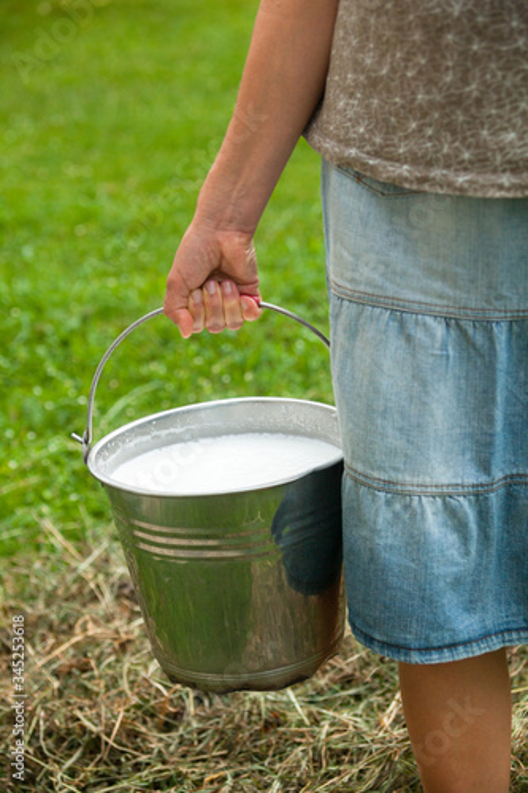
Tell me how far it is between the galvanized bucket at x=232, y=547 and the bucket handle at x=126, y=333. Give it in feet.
0.9 ft.
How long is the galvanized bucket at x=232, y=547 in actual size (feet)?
1.4 ft.
